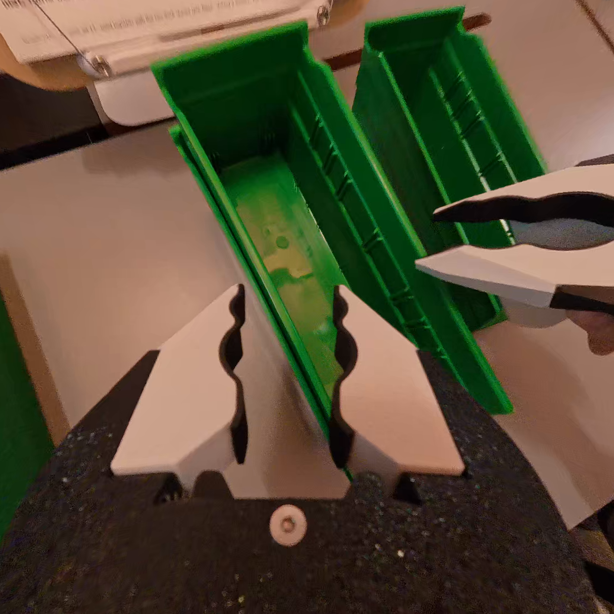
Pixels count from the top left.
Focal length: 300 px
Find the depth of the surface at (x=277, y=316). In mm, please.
188 mm
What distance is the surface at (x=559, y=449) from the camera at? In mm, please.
329 mm
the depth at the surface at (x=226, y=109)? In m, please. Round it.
0.23 m
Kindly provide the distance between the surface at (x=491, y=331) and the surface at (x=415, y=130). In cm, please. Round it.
23 cm
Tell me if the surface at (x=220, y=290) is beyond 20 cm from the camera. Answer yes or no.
yes
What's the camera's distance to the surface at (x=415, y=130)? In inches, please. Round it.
10 in
